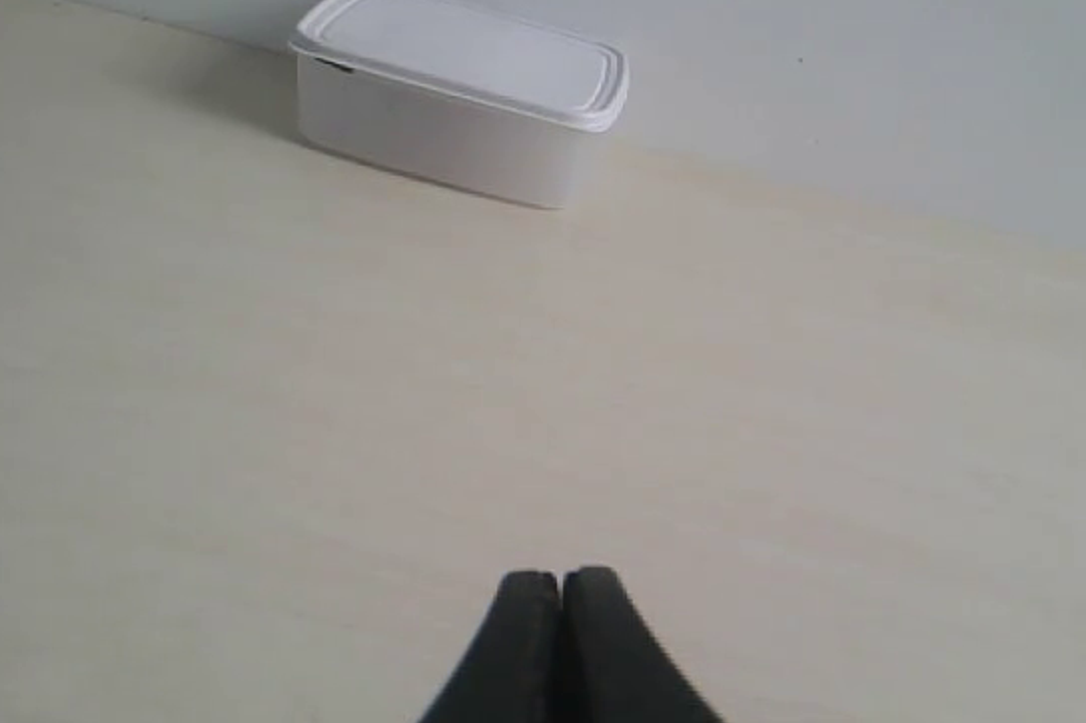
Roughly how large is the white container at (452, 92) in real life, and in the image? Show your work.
Actual span ≈ 17.3 cm
Opposite edges: (295, 48), (602, 136)
Span in the image = √((602 - 295)² + (136 - 48)²) = 319 px
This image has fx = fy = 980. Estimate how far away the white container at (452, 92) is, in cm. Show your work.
Distance from the camera = focal length · actual span / span in the image = 980 · 17.3 / 319 = 53.1 cm
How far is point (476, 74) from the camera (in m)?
0.542
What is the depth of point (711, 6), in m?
0.601
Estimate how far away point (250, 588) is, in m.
0.327
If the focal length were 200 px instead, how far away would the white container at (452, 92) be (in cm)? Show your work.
Distance from the camera = focal length · actual span / span in the image = 200 · 17.3 / 319 = 10.8 cm
